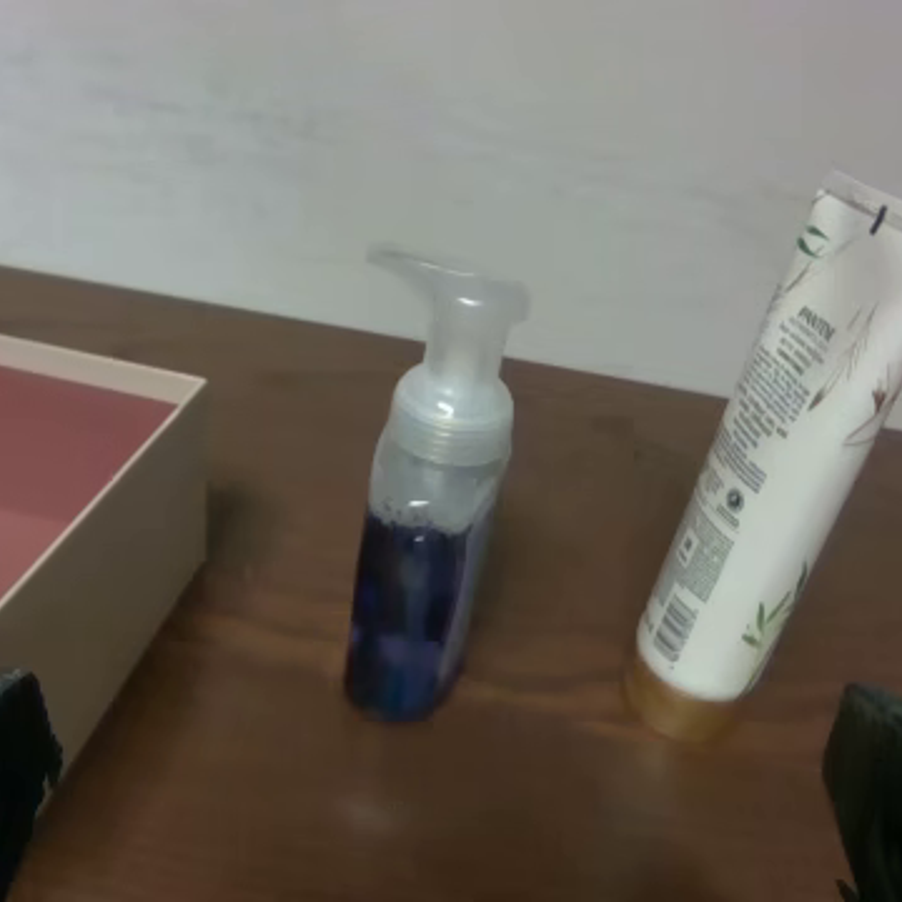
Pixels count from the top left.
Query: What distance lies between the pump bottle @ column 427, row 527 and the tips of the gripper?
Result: 172 mm
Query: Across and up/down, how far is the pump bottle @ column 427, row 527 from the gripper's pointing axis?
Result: left 1 mm, down 64 mm
